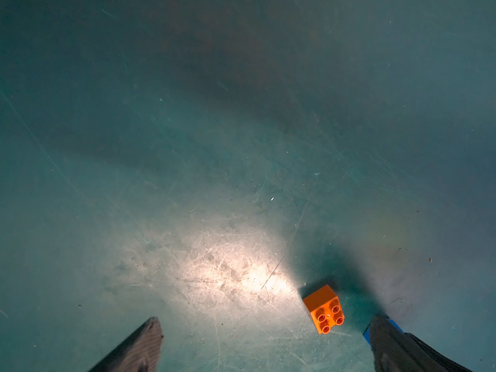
### How far does the arm still need to advance before the fingertips are even with the orange lego brick?
0.076 m

### gripper has to go right for the orange lego brick?
yes

